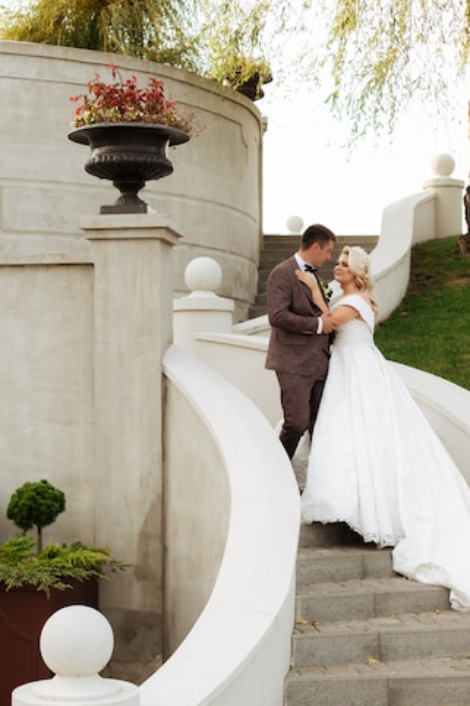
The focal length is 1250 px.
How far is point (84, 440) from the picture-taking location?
912 cm

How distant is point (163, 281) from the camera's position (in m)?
8.85

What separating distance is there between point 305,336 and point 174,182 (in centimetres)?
852

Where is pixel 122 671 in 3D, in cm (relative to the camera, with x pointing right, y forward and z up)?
(-79, 869, -223)

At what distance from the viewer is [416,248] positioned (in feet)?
62.8

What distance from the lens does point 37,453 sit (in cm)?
922

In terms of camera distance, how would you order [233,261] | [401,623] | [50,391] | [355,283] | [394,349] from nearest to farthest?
[401,623] < [355,283] < [50,391] < [394,349] < [233,261]

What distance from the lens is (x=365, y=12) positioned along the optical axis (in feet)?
52.2

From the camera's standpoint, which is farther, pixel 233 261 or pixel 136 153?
pixel 233 261

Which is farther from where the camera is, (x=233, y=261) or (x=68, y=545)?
(x=233, y=261)

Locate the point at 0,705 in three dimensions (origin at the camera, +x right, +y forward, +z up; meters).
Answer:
(-1.48, 7.87, -2.23)

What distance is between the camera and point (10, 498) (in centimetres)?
907

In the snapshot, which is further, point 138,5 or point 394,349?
point 138,5

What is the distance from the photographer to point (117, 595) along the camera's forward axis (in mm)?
8757

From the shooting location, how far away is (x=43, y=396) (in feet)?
30.2

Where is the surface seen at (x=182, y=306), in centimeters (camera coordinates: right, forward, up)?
(-48, 1141, 42)

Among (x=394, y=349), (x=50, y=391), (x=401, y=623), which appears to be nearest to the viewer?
(x=401, y=623)

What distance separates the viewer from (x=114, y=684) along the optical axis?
456 cm

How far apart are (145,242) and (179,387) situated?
1123 mm

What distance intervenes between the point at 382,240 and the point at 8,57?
5.88 m

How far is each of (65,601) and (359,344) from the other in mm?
2575

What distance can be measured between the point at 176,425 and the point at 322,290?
1389 mm

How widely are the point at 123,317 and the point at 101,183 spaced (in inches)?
257
